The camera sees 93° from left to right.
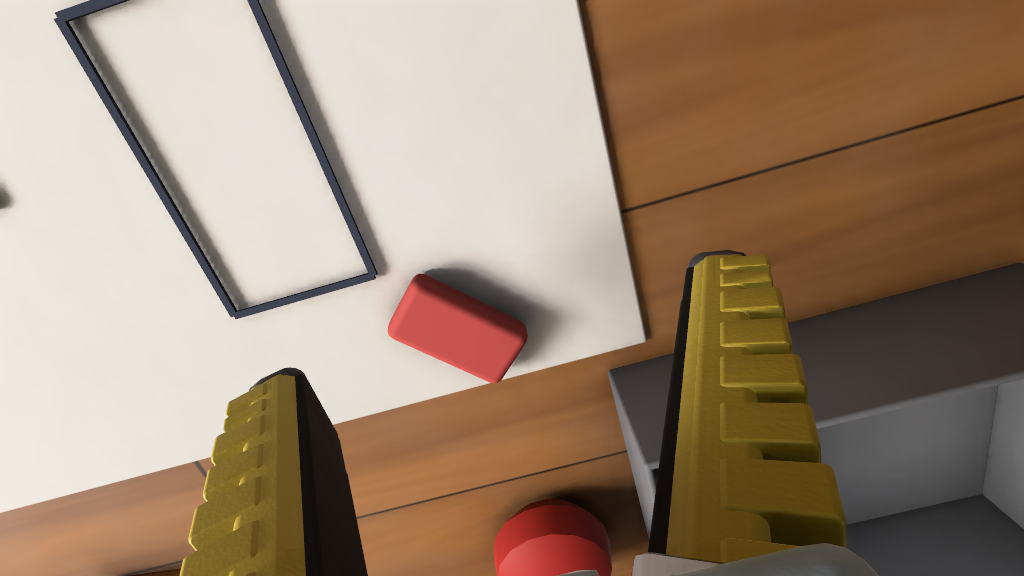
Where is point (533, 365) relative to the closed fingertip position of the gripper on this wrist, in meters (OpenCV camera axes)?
(0.013, 0.015, 0.076)

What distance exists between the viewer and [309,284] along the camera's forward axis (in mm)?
196

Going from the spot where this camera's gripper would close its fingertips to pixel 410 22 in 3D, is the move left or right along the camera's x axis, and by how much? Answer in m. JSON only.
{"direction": "left", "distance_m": 0.030}

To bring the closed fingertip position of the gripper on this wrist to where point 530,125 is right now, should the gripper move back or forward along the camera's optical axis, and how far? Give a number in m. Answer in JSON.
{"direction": "forward", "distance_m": 0.036}

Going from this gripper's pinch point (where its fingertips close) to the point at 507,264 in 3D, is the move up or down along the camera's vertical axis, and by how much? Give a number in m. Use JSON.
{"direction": "up", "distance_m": 0.028}

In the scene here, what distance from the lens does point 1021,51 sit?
6.84 inches

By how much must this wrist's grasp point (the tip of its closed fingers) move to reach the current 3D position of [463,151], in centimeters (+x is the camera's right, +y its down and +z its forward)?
(-1.5, -6.9, 3.8)

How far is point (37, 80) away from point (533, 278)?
183 mm

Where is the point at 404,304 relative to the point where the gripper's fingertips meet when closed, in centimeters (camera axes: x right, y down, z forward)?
(-3.8, -1.3, 4.8)

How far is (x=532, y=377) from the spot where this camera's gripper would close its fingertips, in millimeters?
86

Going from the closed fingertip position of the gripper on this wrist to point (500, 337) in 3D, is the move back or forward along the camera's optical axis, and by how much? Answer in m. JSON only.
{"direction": "forward", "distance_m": 0.054}

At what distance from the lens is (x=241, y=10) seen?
15.7 centimetres

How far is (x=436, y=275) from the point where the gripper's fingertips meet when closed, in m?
0.068

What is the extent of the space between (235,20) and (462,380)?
0.156m

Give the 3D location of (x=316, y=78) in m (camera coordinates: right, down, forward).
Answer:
(-0.067, -0.071, 0.166)

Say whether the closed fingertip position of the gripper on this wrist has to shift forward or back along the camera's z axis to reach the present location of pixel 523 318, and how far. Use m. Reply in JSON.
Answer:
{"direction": "forward", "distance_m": 0.067}

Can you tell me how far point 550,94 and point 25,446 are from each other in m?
0.279

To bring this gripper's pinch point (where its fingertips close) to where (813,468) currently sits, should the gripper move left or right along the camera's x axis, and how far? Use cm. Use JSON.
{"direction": "right", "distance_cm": 4.1}

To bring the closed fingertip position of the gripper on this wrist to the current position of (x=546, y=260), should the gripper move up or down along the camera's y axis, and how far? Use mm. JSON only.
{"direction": "up", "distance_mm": 30}

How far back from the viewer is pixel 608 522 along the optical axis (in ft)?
0.855
